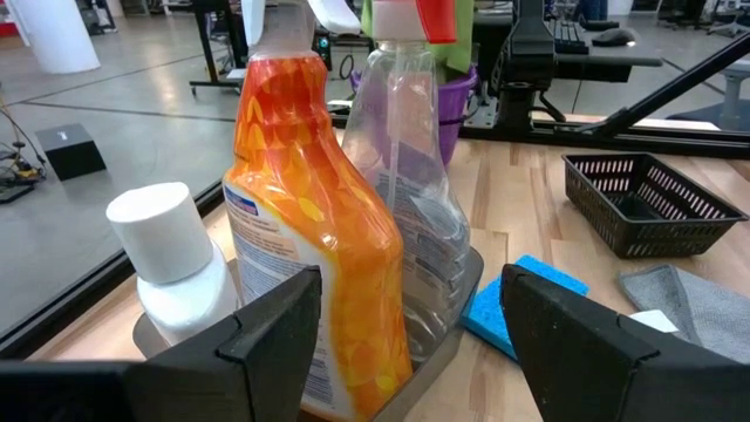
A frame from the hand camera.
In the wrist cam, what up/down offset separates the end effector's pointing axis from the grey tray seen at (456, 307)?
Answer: According to the wrist camera, the grey tray sits relative to the claw's center line at 0.088 m down.
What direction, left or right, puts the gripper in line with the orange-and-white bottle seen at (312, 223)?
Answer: With respect to the fingers, the orange-and-white bottle seen at (312, 223) is located on the left.
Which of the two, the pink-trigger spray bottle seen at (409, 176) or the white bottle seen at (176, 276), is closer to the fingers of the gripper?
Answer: In the comparison of the pink-trigger spray bottle seen at (409, 176) and the white bottle seen at (176, 276), the gripper's nearest is the white bottle.
